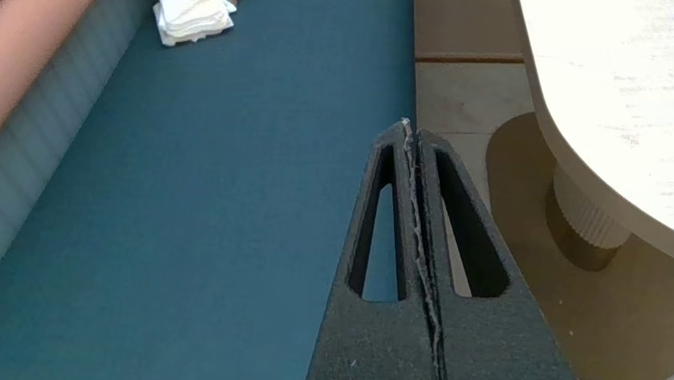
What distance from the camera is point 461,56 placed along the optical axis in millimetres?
1712

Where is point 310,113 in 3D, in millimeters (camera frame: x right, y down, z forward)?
(-44, -128, 864)

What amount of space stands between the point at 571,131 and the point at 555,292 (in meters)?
0.924

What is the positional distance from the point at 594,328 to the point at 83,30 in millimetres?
1168

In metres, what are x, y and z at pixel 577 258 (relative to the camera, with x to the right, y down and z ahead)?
(0.552, 0.155, 1.185)

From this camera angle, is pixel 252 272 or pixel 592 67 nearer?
pixel 592 67

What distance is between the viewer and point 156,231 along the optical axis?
73.4cm

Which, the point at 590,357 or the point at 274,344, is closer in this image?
the point at 274,344

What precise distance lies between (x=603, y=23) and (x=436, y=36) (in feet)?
4.235

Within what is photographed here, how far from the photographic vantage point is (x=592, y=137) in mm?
347

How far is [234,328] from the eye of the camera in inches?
24.91

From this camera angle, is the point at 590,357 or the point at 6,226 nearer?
the point at 6,226

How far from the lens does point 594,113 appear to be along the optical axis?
362 mm

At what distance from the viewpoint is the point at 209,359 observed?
2.007 feet

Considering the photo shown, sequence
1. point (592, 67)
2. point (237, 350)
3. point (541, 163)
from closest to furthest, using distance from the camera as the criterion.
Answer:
point (592, 67) → point (237, 350) → point (541, 163)

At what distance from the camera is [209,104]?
0.899 m

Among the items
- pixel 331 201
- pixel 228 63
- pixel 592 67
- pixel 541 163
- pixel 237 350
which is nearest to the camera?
pixel 592 67

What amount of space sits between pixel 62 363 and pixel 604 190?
1.991 ft

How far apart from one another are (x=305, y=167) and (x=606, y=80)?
47.7 cm

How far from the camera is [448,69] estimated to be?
1.677 meters

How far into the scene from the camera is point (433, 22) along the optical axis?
163.1cm

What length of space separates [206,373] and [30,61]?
0.476 m

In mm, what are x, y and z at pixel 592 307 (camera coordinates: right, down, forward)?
(565, 258, 1141)
